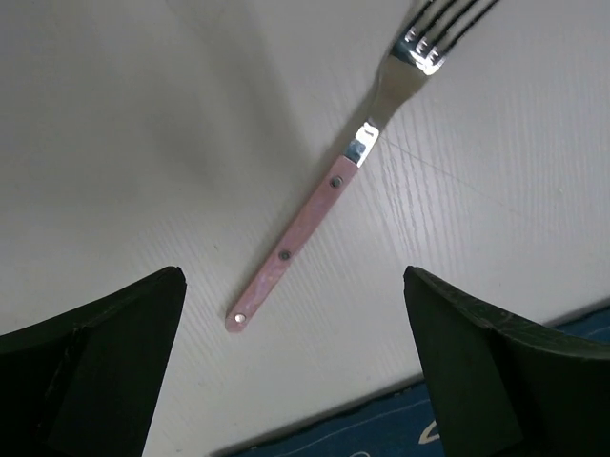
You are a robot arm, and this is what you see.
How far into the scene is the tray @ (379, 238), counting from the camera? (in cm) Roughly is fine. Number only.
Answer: no tray visible
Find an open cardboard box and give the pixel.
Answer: no open cardboard box in this image
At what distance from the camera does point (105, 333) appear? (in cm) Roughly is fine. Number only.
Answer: 9
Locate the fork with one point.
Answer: (329, 196)
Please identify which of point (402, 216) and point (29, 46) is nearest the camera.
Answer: point (29, 46)
